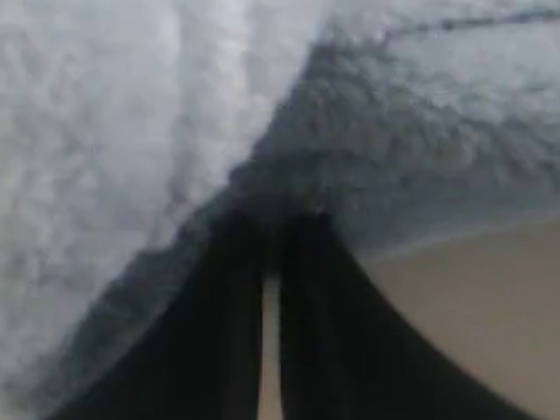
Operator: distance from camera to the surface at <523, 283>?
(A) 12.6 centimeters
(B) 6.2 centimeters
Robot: A
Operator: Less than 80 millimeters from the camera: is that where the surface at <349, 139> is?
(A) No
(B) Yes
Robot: A
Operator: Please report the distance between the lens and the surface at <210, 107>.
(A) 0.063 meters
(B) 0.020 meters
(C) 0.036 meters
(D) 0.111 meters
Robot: D
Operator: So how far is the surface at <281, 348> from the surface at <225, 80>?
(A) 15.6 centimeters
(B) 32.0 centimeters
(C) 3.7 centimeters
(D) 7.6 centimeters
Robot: C
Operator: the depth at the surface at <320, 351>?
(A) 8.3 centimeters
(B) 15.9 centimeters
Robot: A
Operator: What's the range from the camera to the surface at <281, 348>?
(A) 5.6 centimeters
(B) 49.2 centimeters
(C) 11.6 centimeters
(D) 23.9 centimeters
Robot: C
